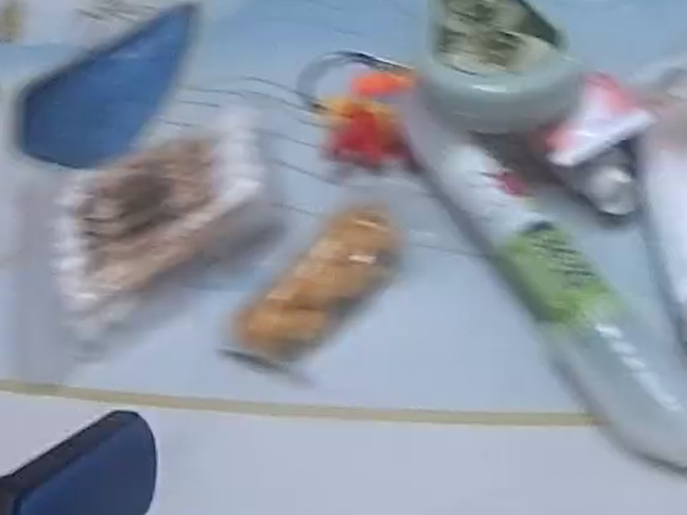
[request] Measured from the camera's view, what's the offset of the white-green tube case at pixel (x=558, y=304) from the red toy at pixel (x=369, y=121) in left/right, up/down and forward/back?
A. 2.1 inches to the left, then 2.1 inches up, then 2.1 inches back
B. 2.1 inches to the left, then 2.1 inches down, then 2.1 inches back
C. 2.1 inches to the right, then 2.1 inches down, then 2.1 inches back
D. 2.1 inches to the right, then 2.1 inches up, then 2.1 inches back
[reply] C
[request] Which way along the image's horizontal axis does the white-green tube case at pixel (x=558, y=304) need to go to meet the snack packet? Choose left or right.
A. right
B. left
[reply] B
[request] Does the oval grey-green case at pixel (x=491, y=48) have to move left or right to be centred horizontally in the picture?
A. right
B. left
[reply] B
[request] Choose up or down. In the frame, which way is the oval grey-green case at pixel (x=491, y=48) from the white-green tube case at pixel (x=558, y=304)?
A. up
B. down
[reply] A
